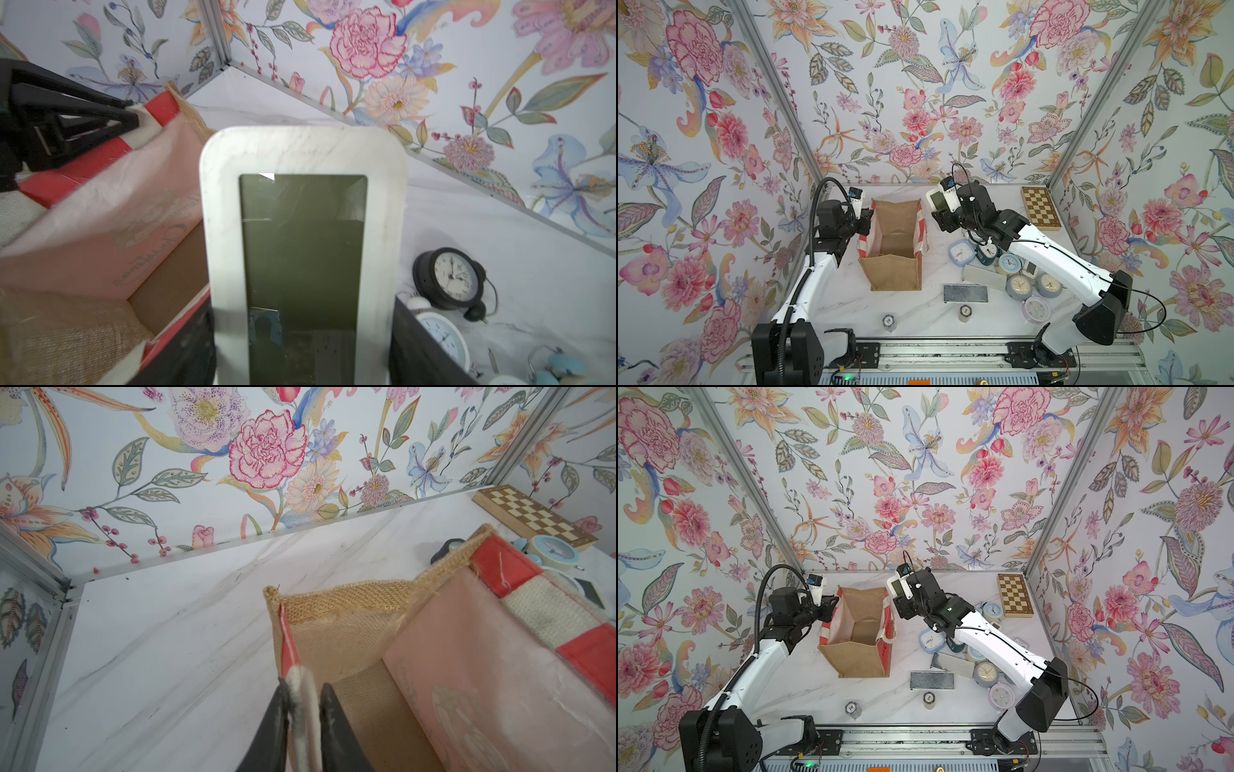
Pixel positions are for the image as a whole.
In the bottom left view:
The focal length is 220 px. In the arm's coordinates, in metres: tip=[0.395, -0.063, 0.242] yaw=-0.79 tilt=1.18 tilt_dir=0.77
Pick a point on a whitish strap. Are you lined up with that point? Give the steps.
Whitish strap: at (305, 706)
Going straight down, the gripper lands at: (305, 696)
Error right in the picture ~ -0.001 m
Error up in the picture ~ -0.005 m
Picture right, in the arm's axes = (cos(yaw), sin(yaw)) = (cos(-0.79), sin(-0.79)) = (0.704, -0.710)
Picture up, in the arm's axes = (-sin(yaw), cos(yaw)) = (0.710, 0.704)
Move = error right * picture right + error up * picture up = -0.001 * (0.704, -0.710) + (-0.005) * (0.710, 0.704) = (-0.004, -0.003) m
New position = tip + move = (0.395, -0.063) + (-0.004, -0.003) = (0.391, -0.066) m
Length of the move = sqrt((-0.004)**2 + (-0.003)**2) = 0.005 m
Lined up (within 0.02 m)? 0.005 < 0.02, so yes
